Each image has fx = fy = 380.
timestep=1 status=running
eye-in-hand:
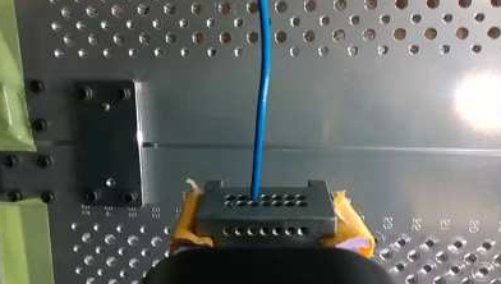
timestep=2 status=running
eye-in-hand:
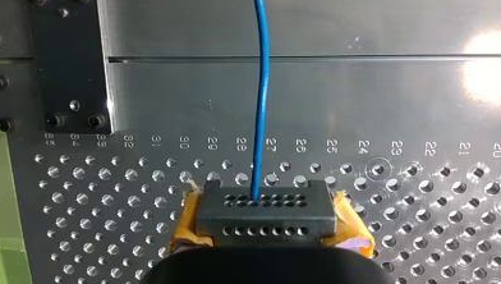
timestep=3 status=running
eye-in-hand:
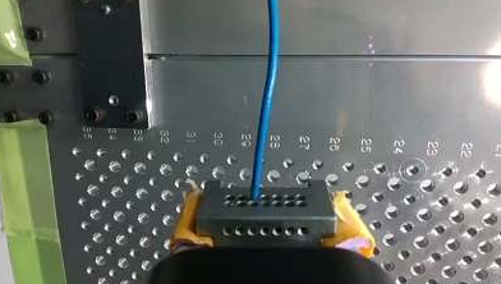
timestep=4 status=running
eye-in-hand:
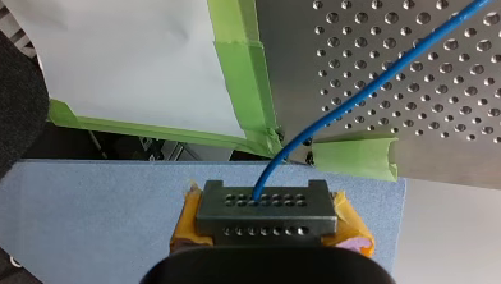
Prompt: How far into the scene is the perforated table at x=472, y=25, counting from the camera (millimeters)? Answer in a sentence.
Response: The perforated table at x=472, y=25 sits about 250 millimetres away.

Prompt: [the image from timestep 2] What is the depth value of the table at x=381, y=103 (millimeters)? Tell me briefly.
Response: About 237 millimetres.

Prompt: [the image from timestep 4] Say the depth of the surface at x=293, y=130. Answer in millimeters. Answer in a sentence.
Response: That's 383 millimetres.

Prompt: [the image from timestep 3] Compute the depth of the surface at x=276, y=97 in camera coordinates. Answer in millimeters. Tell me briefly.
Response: Around 253 millimetres.

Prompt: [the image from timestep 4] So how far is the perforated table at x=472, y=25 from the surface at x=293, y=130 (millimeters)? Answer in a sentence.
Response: My estimate is 179 millimetres.

